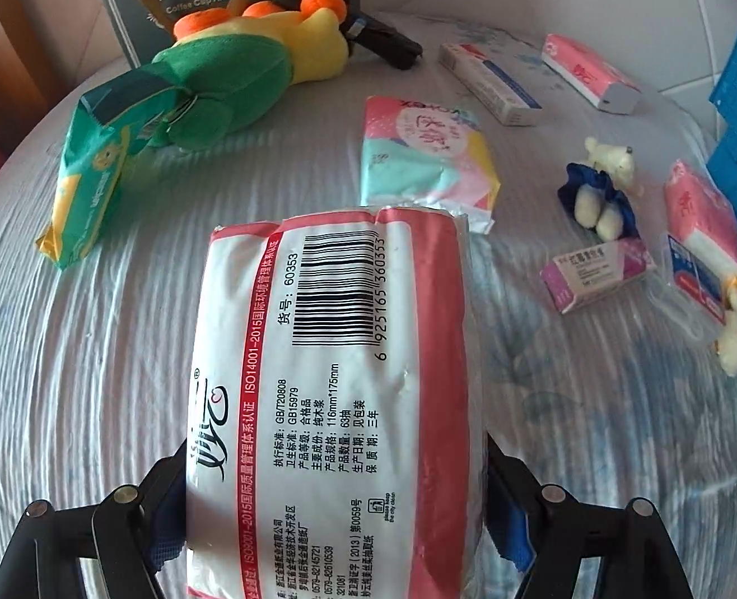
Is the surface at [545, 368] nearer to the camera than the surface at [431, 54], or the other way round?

surface at [545, 368]

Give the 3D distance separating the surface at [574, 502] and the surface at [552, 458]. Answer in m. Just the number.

0.094

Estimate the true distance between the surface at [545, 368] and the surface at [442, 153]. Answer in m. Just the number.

0.122

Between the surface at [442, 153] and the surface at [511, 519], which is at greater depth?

surface at [442, 153]

